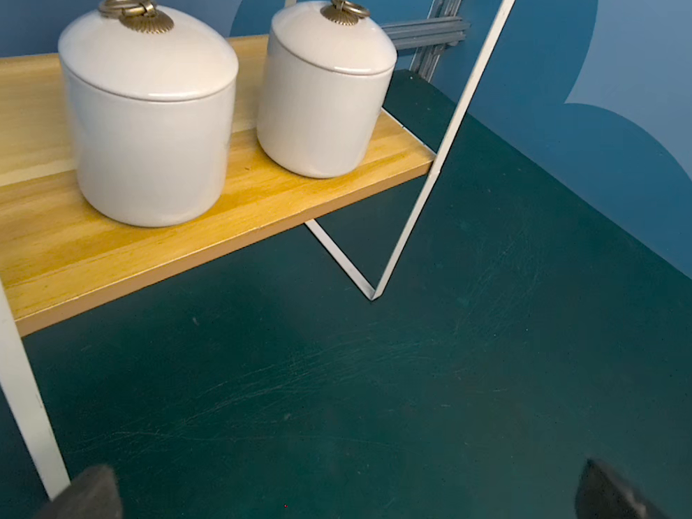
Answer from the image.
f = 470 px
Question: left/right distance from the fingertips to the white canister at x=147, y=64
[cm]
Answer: Left 8.0 centimeters

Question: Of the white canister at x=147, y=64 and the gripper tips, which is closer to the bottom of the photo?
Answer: The gripper tips

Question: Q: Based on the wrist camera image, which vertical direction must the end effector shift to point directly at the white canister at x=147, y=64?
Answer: Up

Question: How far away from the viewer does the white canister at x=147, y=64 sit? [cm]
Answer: 18.8 centimeters

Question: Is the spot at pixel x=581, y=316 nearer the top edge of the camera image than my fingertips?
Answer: Yes

